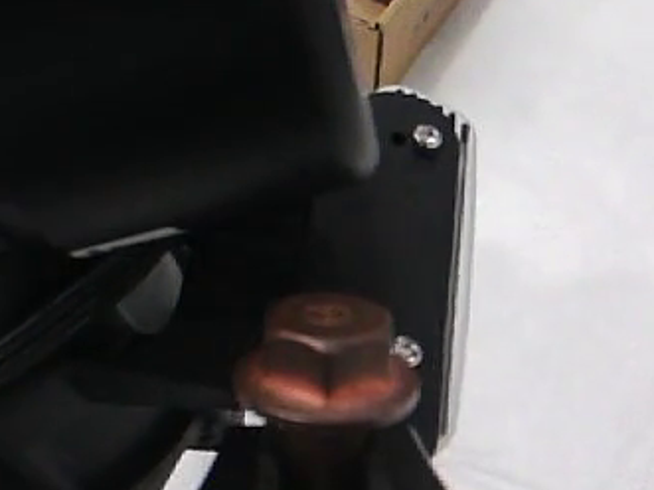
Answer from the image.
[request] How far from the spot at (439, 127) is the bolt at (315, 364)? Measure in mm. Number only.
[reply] 77
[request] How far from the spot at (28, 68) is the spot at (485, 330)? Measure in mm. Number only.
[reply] 261
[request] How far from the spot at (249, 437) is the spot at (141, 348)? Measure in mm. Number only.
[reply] 52
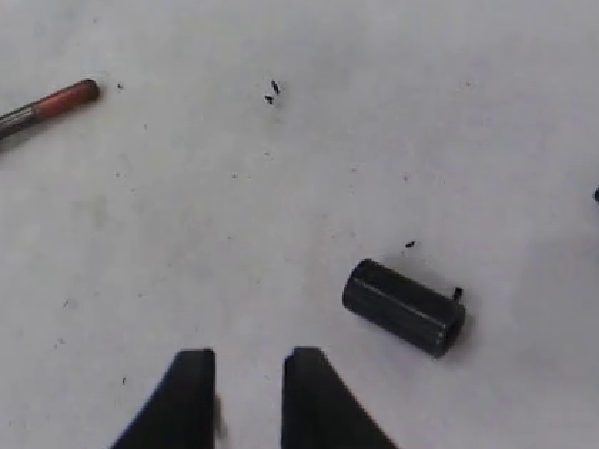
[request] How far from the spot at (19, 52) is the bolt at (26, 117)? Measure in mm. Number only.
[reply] 44
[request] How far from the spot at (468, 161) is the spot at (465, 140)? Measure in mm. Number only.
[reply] 8
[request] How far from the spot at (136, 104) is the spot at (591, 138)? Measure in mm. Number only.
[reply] 174
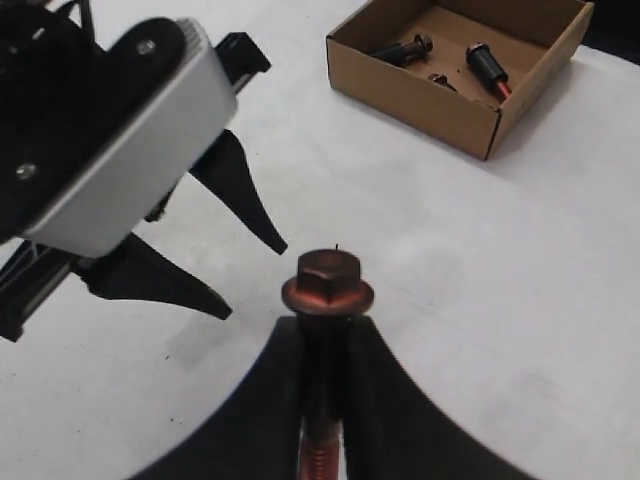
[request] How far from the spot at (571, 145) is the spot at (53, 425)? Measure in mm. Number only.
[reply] 384
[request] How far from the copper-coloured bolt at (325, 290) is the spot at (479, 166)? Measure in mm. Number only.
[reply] 288
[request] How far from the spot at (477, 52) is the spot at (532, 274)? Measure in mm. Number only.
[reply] 194
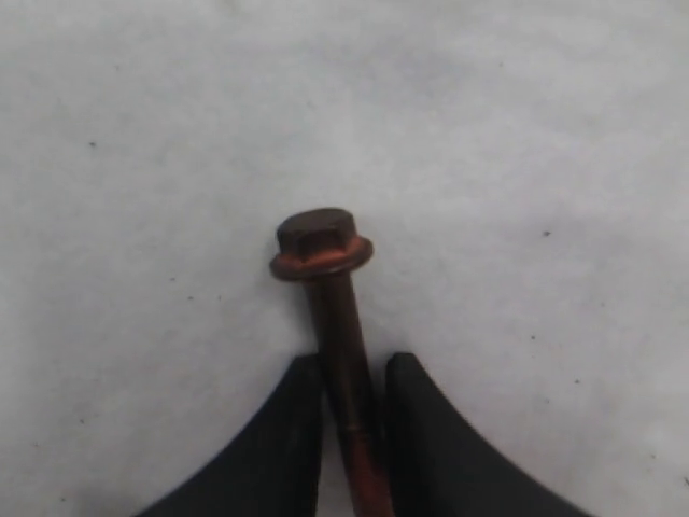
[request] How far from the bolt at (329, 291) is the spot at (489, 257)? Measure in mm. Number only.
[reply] 35
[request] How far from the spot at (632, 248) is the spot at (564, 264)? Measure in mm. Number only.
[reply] 15
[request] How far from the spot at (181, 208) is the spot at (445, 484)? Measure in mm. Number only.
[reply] 72
